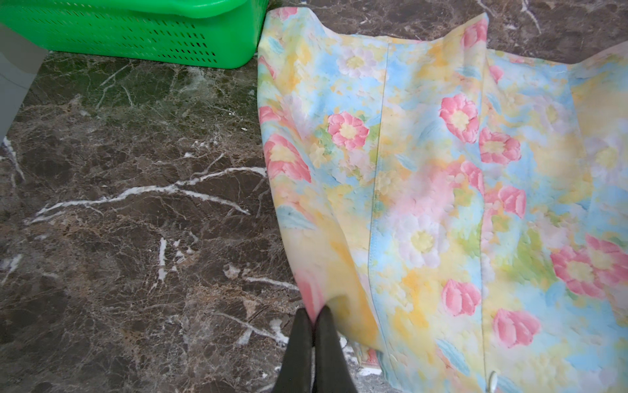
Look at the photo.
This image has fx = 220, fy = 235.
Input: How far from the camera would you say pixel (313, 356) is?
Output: 7.8 cm
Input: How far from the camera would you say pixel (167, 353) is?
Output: 19.5 cm
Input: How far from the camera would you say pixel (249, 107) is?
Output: 27.0 cm
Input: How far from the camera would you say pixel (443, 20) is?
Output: 30.9 cm
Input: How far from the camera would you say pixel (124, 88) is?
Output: 28.1 cm
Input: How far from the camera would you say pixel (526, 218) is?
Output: 21.8 cm
